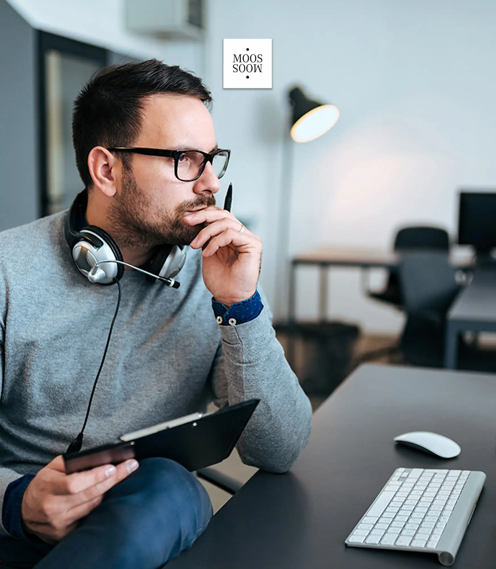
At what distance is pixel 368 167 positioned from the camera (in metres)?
4.60

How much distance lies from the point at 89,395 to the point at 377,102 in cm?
384

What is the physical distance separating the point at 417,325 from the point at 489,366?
388 millimetres

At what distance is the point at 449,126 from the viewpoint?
440cm

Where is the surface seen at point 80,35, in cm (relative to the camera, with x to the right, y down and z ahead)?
(-95, -142, 391)

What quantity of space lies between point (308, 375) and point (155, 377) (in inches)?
97.7

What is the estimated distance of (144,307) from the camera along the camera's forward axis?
3.82 ft

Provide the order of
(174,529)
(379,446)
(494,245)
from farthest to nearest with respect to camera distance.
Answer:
(494,245) → (379,446) → (174,529)

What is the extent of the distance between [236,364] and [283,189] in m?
3.90

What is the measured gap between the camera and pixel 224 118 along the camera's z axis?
236cm

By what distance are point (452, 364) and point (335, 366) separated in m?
1.31

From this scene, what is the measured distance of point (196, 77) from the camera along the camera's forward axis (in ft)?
3.79

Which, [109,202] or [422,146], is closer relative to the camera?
[109,202]

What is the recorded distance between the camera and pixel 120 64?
1173mm

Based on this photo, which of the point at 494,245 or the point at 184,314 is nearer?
the point at 184,314

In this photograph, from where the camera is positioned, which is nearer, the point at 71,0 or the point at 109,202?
the point at 109,202

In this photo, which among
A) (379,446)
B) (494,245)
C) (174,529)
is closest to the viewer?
(174,529)

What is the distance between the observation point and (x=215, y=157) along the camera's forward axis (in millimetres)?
1157

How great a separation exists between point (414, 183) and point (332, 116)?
3.09 metres

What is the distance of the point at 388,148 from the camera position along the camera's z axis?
4.55 meters

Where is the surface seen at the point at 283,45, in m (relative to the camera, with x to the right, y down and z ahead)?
(0.06, -0.43, 1.24)

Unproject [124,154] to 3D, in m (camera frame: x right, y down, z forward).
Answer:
(-0.21, -0.22, 1.15)

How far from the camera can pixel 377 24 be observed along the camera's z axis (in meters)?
4.40
